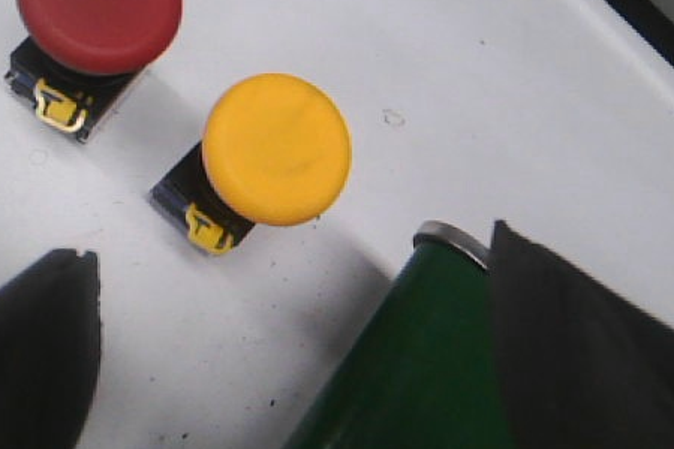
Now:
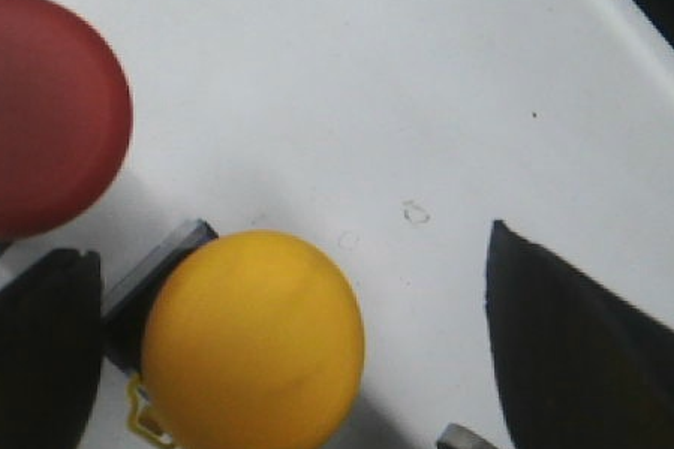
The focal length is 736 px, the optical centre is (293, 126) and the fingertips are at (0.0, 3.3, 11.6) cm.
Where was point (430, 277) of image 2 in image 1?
[409, 167]
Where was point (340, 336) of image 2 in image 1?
[332, 140]
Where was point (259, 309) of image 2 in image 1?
[275, 118]
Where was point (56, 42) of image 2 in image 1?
out of view
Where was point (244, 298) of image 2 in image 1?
[264, 111]
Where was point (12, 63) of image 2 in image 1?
out of view
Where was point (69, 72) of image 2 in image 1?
out of view
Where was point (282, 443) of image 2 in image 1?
[292, 204]
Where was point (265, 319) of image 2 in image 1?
[279, 124]
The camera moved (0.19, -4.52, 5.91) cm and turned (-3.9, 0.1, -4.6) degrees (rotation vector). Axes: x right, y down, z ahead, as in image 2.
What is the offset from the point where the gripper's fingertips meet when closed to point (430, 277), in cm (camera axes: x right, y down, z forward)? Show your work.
In image 1: (409, 167)
Lens distortion: small
Corrected for the turn = (409, 167) rotated by (3.9, -0.1, 4.6) degrees = (406, 126)
Parallax in y = 126 - 277 = -151 px
Pixels from centre = 126 - 126 = 0 px
Depth = (focal length × move down - pixels from centre × move ahead) / parallax = (736 × (-4.52) - 0 × 5.91) / (-151) = (-3326.72 - 0) / (-151) = -3326.72 / (-151) = 22.0 cm
Right of the camera = (x - centre x) × depth / focal length = (430 - 293) × 22.0 / 736 = 4.1 cm
Down from the camera = (y - centre y) × depth / focal length = (277 - 126) × 22.0 / 736 = 4.5 cm
Offset = (right, down, depth) - fingertips = (4.1, 4.5, 22.0) - (0.0, 3.3, 11.6) = (4.1, 1.2, 10.4) cm
Between the fingers? no
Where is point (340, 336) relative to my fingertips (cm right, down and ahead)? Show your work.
In image 1: (332, 140)
Lens distortion: small
Corrected for the turn = (332, 140) rotated by (3.9, -0.1, 4.6) degrees = (332, 93)
Parallax in y = 93 - 336 = -243 px
Pixels from centre = 93 - 126 = -33 px
Depth = (focal length × move down - pixels from centre × move ahead) / parallax = (736 × (-4.52) - (-33) × 5.91) / (-243) = (-3326.72 - (-195.03)) / (-243) = -3131.69 / (-243) = 12.9 cm
Right of the camera = (x - centre x) × depth / focal length = (340 - 293) × 12.9 / 736 = 0.8 cm
Down from the camera = (y - centre y) × depth / focal length = (336 - 126) × 12.9 / 736 = 3.7 cm
Offset = (right, down, depth) - fingertips = (0.8, 3.7, 12.9) - (0.0, 3.3, 11.6) = (0.8, 0.4, 1.3) cm
Between the fingers? maybe
